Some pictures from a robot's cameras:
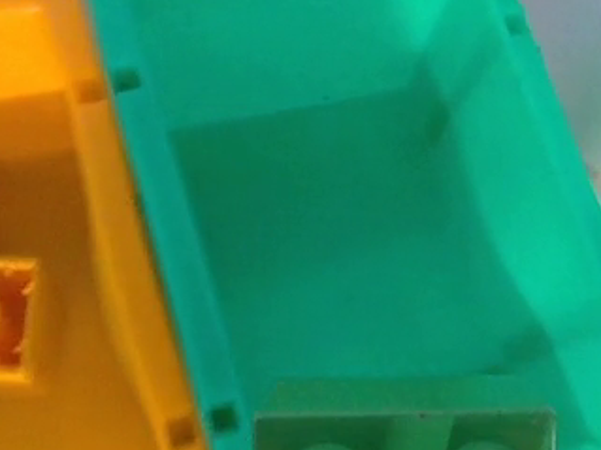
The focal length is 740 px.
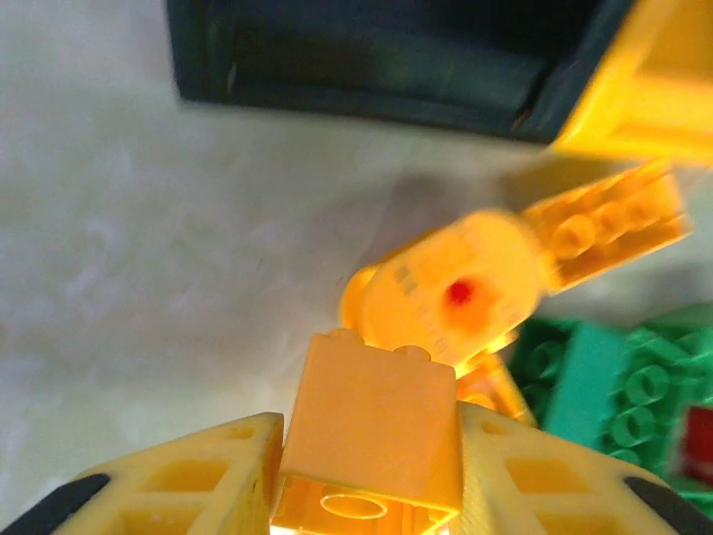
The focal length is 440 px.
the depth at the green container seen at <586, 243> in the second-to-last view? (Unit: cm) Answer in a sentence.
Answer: The image puts the green container seen at <586, 243> in the second-to-last view at a depth of 19.9 centimetres.
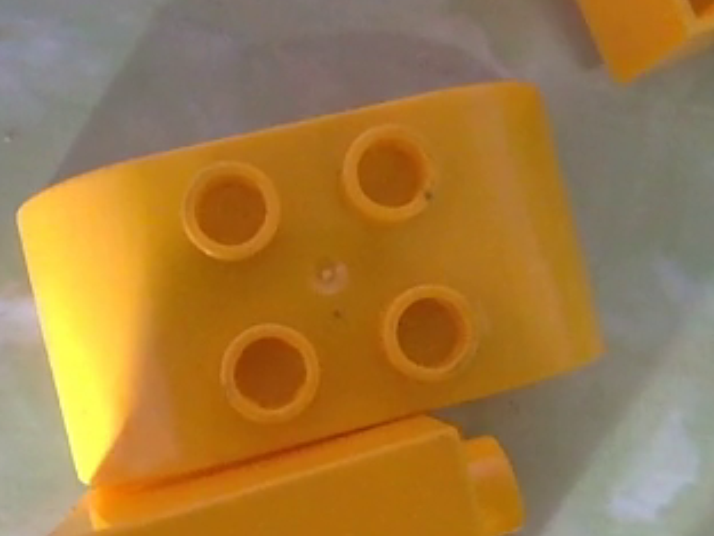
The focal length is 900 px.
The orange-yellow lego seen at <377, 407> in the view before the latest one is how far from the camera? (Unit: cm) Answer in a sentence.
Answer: Seen from the camera, the orange-yellow lego seen at <377, 407> in the view before the latest one lies at a depth of 8.5 centimetres.
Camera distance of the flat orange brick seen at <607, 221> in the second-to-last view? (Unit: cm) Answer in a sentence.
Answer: The flat orange brick seen at <607, 221> in the second-to-last view lies at roughly 16.2 centimetres from the camera.
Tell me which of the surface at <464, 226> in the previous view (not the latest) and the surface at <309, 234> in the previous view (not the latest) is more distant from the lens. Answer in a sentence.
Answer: In terms of distance to the camera, between the surface at <464, 226> in the previous view (not the latest) and the surface at <309, 234> in the previous view (not the latest) the larger belongs to the surface at <309, 234> in the previous view (not the latest).
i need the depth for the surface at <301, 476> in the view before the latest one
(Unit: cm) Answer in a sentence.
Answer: Measured from the camera, the surface at <301, 476> in the view before the latest one is 7.6 centimetres away.
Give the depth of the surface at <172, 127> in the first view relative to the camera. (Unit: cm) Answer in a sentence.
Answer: From where the picture was taken, the surface at <172, 127> in the first view is about 27.3 centimetres away.
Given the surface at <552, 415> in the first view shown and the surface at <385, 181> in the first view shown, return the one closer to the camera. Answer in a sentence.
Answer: Comparing the surface at <552, 415> in the first view shown and the surface at <385, 181> in the first view shown, the smaller distance from the camera belongs to the surface at <552, 415> in the first view shown.
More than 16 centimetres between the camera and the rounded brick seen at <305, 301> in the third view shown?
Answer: No.
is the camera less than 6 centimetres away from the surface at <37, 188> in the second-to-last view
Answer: No.
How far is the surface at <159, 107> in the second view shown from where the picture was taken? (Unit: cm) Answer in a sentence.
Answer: The surface at <159, 107> in the second view shown lies at roughly 14.7 centimetres from the camera.
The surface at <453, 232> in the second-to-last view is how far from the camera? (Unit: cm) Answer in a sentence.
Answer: Along the camera's viewing axis, the surface at <453, 232> in the second-to-last view is 13.4 centimetres out.
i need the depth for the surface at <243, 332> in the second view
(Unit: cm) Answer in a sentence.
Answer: The surface at <243, 332> in the second view appears at a camera distance of 14.8 centimetres.
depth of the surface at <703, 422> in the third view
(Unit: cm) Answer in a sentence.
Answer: From the lens, the surface at <703, 422> in the third view is about 11.5 centimetres away.
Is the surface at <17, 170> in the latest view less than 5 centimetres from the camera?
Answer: No.
